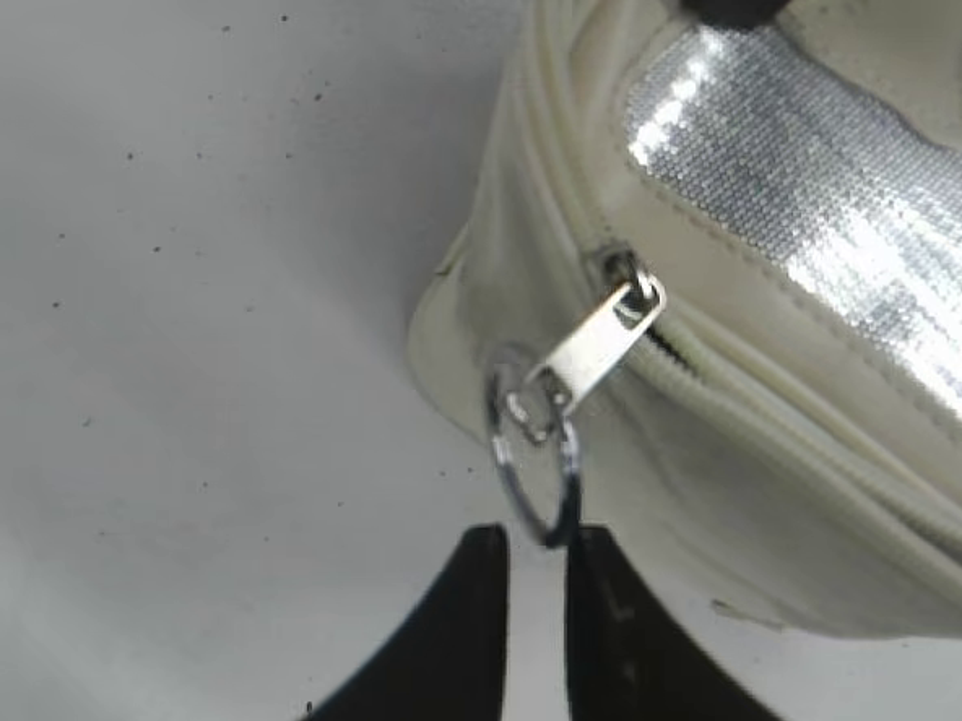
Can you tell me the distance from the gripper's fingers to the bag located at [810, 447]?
4.6 centimeters
